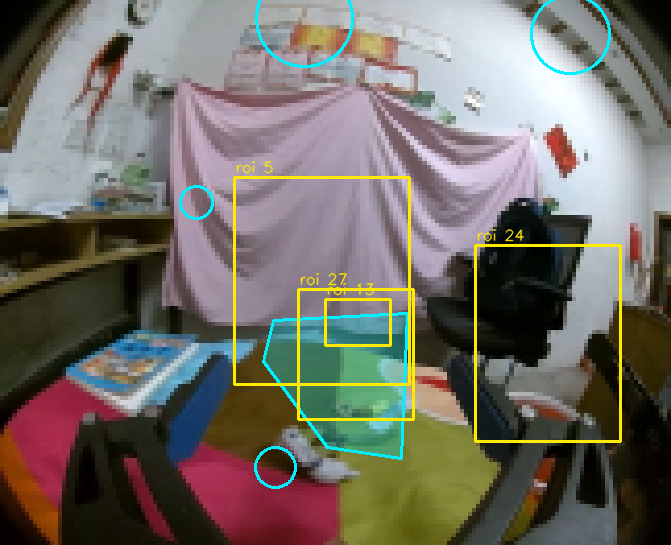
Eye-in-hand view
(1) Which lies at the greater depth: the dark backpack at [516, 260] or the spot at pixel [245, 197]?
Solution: The spot at pixel [245, 197].
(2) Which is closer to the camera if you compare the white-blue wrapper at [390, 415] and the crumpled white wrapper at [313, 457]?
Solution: The crumpled white wrapper.
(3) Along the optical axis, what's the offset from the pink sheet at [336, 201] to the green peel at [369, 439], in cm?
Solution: Approx. -81.7 cm.
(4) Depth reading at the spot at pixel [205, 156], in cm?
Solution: Approx. 90.3 cm.
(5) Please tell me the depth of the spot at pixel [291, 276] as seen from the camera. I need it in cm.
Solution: Approx. 108.5 cm.
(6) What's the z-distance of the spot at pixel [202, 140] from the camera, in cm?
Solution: Approx. 88.5 cm.
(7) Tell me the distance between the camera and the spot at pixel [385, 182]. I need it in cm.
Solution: Approx. 104.4 cm.
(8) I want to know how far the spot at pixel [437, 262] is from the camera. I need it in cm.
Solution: Approx. 111.4 cm.
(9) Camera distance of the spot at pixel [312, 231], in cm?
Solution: Approx. 106.1 cm.
